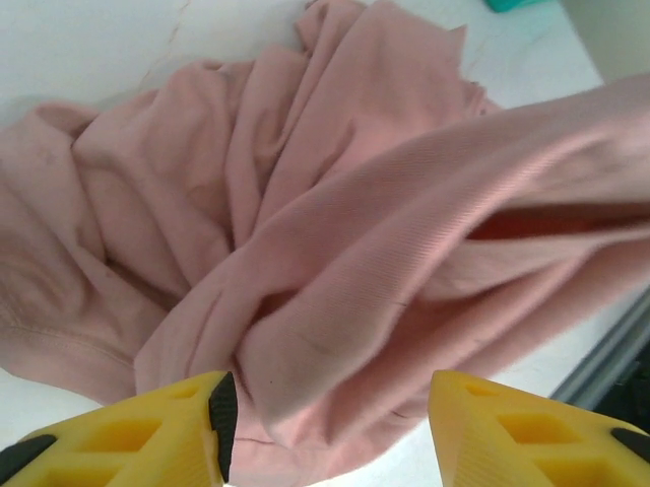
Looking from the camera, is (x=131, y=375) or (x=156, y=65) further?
(x=156, y=65)

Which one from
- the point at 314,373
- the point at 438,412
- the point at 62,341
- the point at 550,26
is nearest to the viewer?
the point at 438,412

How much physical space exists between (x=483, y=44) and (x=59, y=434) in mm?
494

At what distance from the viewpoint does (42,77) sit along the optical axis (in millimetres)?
239

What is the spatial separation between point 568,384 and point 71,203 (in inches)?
16.33

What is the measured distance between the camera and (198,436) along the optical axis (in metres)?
0.071

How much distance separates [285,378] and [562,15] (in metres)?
0.609

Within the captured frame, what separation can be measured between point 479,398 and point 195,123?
0.202 metres

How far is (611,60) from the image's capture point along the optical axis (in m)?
0.561

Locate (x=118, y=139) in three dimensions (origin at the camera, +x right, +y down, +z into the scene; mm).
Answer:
(-107, -53, 205)

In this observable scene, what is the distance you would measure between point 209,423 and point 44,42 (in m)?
0.277

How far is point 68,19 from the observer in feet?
0.833

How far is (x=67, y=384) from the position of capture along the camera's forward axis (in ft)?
0.659

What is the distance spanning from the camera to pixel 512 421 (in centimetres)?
7.1

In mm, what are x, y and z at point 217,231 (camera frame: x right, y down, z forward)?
(-61, -6, 226)

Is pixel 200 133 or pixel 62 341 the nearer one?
pixel 62 341

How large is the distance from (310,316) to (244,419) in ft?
0.218

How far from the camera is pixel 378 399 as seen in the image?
139mm

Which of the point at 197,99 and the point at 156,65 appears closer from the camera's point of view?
the point at 197,99

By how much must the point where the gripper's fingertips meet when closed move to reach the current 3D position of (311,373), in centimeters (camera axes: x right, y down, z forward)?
(-0.6, 0.5, 2.7)

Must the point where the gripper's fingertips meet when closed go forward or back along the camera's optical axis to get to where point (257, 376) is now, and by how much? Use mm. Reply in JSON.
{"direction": "forward", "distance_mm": 42}

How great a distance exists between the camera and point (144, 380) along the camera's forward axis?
185mm

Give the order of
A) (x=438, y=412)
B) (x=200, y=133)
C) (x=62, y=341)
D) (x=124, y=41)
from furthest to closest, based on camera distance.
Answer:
(x=124, y=41), (x=200, y=133), (x=62, y=341), (x=438, y=412)

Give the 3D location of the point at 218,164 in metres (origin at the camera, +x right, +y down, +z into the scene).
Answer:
(-0.060, -0.044, 0.226)

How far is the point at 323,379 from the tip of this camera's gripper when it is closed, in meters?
0.026

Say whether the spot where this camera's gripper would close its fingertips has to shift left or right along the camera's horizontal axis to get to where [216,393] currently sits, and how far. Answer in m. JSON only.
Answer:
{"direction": "left", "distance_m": 0.024}

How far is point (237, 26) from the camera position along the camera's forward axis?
306mm
